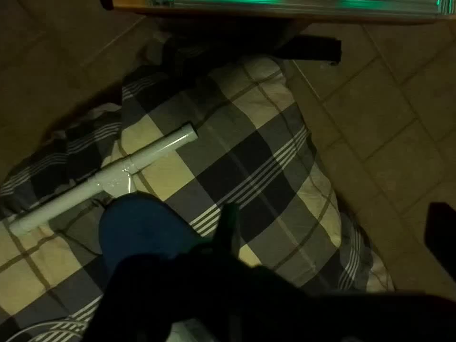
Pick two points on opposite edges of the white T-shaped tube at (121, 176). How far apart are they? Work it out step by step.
Actual size ≈ 35.1 cm
Endpoints: (12, 233), (197, 138)
Size in pixels = sqrt((197 - 12)^2 + (233 - 138)^2) = 208 px
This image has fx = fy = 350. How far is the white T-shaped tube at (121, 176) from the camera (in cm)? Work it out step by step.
Distance = focal length * actual size / size in pixels = 350 * 35.1 / 208 = 59.1 cm
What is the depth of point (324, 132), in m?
1.356
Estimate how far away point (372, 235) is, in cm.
148.9
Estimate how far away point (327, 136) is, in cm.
136.1
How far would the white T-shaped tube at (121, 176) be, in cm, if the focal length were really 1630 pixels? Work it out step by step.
Distance = focal length * actual size / size in pixels = 1630 * 35.1 / 208 = 275.1 cm
